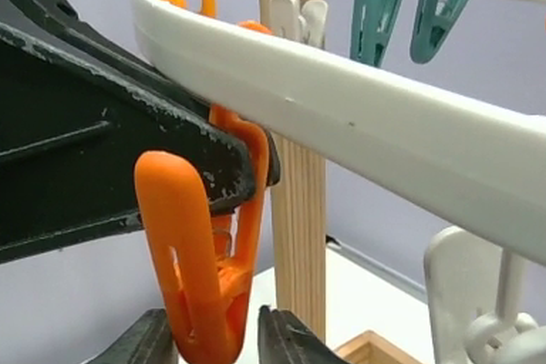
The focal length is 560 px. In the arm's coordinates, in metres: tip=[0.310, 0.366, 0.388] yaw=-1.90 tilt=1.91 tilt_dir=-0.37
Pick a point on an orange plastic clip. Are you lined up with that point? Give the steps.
Orange plastic clip: pixel (205, 280)
Going straight down, the gripper lands at: (212, 314)
Offset right in the image ≈ 0.003 m
Offset up in the image ≈ -0.024 m (measured in the arm's xy plane; from this camera angle, the point appears above the landing spot)
Image right, in the arm's axes = (cos(yaw), sin(yaw)) = (cos(-1.90), sin(-1.90)) = (-0.323, -0.946)
Image up, in the arm's axes = (-sin(yaw), cos(yaw)) = (0.946, -0.323)
Move = offset right · image right + offset up · image up = 0.003 · (-0.323, -0.946) + (-0.024) · (0.946, -0.323) = (-0.024, 0.005) m
Goal = tip + move = (0.310, 0.366) + (-0.024, 0.005) = (0.286, 0.371) m
Length of the move = √((-0.024)² + 0.005²) = 0.025 m
Lined up (within 0.02 m)? 0.025 ≥ 0.02, so no
